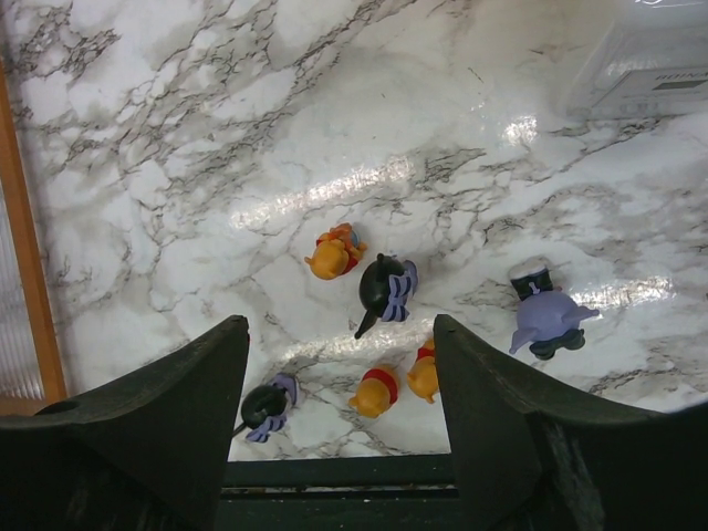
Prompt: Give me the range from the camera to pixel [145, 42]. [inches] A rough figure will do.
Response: Around 14 inches

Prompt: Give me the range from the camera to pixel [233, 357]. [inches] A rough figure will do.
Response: Around 5 inches

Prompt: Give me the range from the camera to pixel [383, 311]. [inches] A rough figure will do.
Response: Around 10 inches

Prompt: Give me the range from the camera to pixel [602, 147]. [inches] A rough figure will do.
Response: Around 10 inches

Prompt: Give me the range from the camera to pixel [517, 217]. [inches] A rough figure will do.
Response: Around 11 inches

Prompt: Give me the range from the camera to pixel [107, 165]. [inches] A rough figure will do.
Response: Around 15 inches

